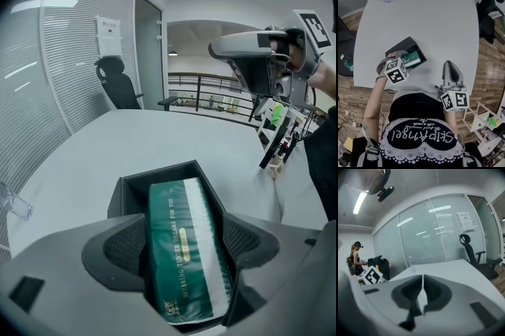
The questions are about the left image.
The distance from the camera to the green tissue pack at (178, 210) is 112 mm.
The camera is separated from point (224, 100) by 2034 mm.
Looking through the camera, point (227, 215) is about 70 mm away.
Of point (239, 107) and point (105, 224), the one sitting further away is point (239, 107).
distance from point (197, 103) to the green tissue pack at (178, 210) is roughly 2614 mm
